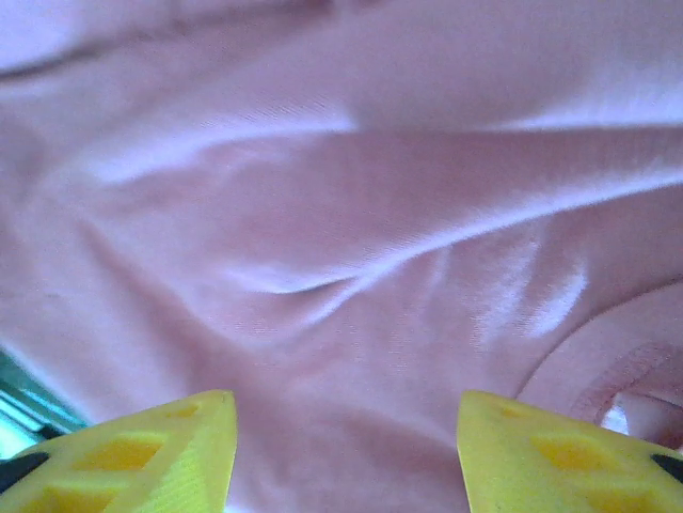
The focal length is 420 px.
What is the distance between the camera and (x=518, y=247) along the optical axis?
11.1 cm

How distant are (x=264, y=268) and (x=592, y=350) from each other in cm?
11.1

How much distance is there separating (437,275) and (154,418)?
0.275 feet

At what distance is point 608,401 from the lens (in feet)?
0.382

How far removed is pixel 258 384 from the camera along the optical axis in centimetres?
19.3

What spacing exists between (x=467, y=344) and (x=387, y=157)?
0.063 meters

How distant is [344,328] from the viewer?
15.3 centimetres

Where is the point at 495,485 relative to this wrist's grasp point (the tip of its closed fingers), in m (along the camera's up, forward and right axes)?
(-0.005, -0.021, 0.026)

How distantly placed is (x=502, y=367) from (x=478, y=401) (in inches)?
2.00

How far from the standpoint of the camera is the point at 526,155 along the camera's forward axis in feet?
0.331

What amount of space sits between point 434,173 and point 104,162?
5.82 inches

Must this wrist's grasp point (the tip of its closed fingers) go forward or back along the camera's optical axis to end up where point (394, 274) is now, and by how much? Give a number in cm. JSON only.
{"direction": "forward", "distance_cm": 4.0}

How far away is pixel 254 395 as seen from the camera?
0.198 meters

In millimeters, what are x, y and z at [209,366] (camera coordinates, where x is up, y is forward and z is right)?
(-56, 205, -67)

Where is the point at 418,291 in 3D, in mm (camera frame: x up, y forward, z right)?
(-12, 132, 23)

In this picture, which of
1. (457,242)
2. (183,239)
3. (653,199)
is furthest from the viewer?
(183,239)

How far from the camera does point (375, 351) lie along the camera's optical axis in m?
0.151

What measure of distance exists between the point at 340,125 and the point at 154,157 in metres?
0.086

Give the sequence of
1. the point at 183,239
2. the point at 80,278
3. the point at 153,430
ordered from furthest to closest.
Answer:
the point at 80,278, the point at 183,239, the point at 153,430

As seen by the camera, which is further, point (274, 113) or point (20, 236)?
point (20, 236)

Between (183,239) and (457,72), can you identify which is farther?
(183,239)

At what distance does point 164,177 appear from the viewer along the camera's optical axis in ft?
0.545

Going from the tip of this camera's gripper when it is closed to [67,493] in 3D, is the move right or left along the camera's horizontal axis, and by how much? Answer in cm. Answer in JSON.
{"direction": "left", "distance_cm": 3.9}

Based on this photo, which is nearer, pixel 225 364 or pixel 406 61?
pixel 406 61

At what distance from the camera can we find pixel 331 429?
0.180 m

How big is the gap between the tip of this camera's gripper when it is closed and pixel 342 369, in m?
0.070

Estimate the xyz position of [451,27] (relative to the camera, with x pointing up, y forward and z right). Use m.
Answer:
(0.053, 0.097, 0.025)
